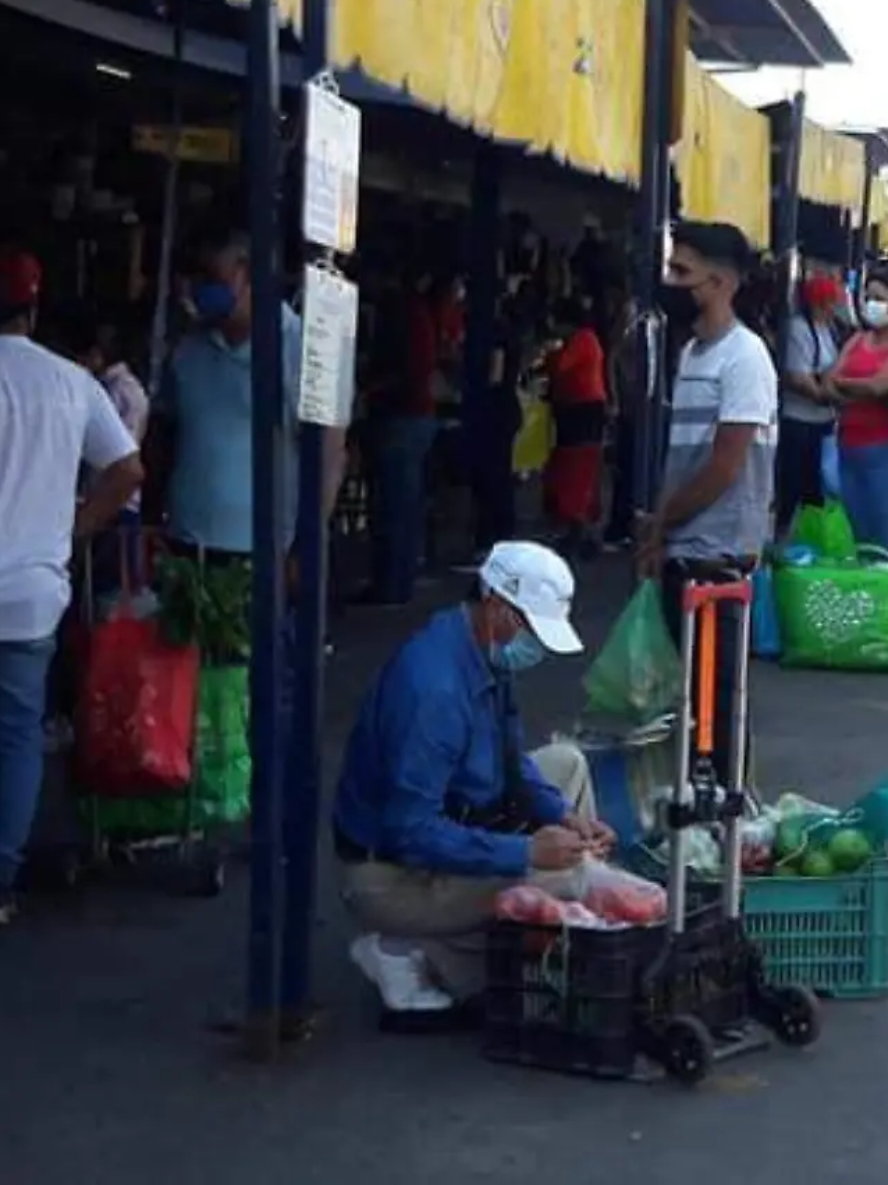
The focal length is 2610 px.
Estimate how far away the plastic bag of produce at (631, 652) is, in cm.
700.4
